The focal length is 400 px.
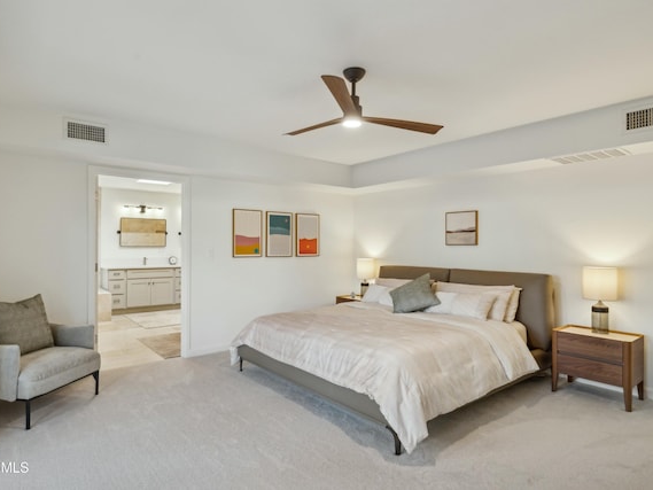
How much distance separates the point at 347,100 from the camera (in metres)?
2.66

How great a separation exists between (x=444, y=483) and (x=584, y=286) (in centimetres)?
253

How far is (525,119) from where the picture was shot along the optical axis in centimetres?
396

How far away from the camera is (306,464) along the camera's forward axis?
255cm

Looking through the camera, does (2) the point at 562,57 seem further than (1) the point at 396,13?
Yes

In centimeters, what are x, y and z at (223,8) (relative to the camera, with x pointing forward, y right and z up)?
(211, -55, 125)

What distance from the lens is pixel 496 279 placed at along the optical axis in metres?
4.63

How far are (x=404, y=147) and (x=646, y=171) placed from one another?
94.3 inches

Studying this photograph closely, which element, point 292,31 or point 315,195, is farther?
point 315,195

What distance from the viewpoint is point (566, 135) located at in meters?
3.92

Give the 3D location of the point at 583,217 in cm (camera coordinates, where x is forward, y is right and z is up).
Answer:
(416, 261, 28)

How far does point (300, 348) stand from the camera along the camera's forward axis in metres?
3.55

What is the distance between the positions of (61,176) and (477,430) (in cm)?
455

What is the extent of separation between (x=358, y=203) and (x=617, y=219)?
357 cm

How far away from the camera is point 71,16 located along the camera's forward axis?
216 cm

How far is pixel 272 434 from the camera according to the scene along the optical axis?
9.64 feet

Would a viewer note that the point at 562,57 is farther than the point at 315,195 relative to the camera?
No

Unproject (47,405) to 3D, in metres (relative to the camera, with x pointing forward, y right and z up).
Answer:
(3.31, -2.36, -1.36)

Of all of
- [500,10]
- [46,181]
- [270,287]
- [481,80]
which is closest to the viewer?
[500,10]

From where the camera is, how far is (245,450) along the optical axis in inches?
106

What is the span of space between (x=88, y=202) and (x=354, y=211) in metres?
3.93

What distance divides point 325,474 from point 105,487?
127 centimetres

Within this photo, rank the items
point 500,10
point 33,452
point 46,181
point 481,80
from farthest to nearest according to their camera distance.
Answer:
point 46,181 > point 481,80 > point 33,452 > point 500,10
